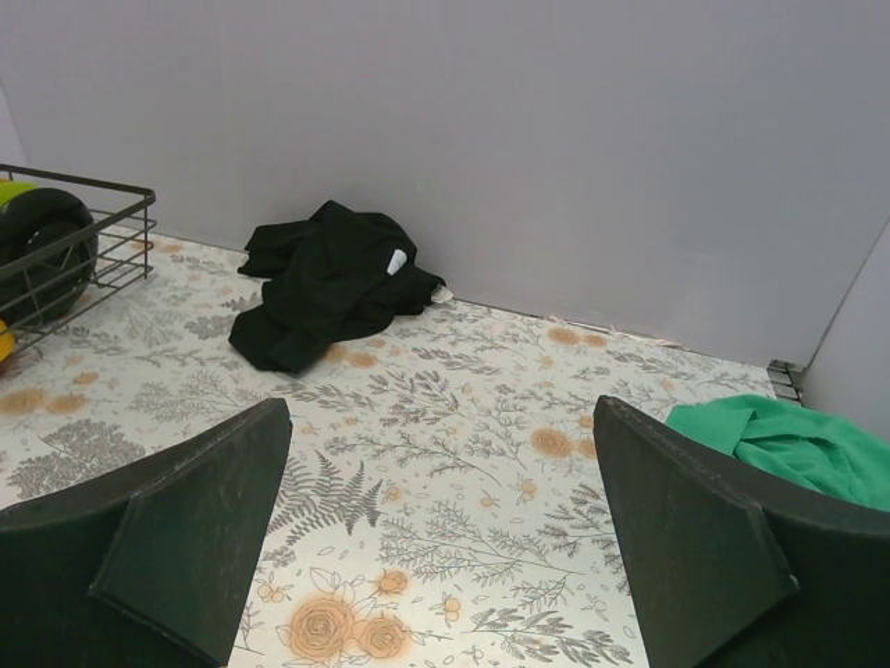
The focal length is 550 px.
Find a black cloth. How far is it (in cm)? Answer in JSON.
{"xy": [331, 292], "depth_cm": 61.9}
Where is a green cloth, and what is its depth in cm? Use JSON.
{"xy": [811, 448], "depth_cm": 42.4}
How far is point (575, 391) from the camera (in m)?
0.596
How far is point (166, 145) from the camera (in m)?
0.785
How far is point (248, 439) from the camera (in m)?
0.118
